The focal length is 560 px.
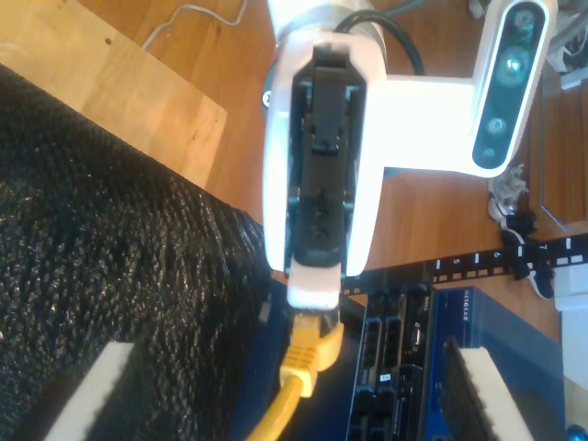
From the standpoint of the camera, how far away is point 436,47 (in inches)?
117.15

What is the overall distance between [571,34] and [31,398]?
3872mm

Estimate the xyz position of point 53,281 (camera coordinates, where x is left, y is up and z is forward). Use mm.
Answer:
(212, -54, 484)

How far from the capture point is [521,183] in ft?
9.79

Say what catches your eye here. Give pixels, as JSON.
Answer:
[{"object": "plug", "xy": [308, 353]}]

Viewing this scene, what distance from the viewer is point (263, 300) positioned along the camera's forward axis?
0.66 meters

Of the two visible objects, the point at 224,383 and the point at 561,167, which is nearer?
the point at 224,383

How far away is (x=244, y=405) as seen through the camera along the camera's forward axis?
0.62m

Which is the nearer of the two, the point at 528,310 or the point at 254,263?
the point at 254,263

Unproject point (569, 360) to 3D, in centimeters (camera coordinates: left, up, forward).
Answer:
(-145.1, -76.9, 305.1)

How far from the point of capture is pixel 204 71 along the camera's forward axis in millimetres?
1842

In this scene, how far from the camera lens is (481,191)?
9.535 ft

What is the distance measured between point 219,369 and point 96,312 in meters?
0.15

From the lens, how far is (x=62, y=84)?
0.63 meters

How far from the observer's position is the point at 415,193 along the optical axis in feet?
8.10

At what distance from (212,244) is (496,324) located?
30.4 cm

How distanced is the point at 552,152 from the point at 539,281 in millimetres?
752

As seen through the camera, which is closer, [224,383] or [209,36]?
[224,383]
